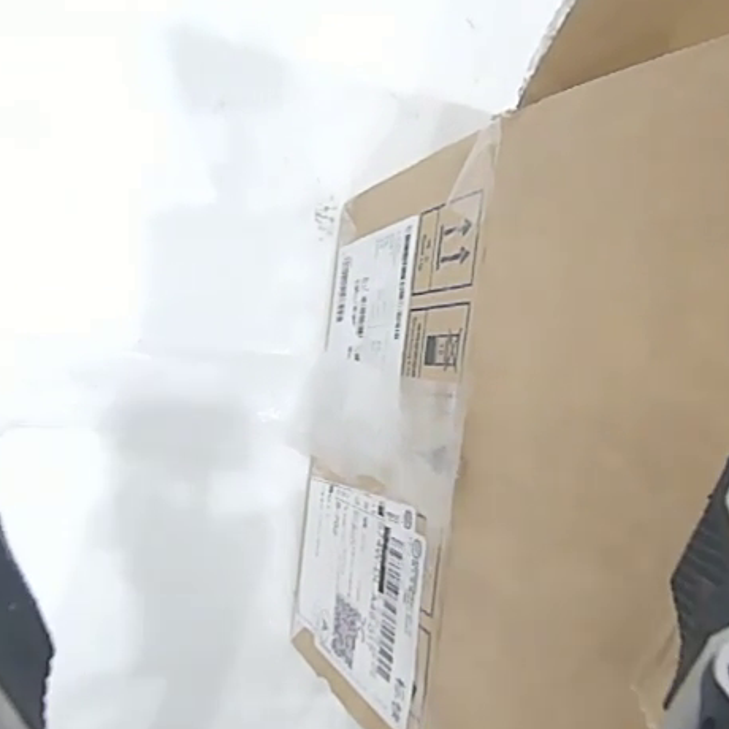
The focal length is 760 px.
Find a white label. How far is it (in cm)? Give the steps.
Location: (373, 279)
Edge pixels: (362, 364), (379, 230)
Span in pixels = √((379 − 362)² + (364 − 230)²) = 135 px
Real span ≈ 6.1 cm
Distance from the camera = focal length × real span / span in pixels = 760 × 6.1 / 135 = 34.3 cm
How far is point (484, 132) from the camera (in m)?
0.263
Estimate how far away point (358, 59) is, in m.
0.394
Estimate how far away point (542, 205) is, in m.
0.230
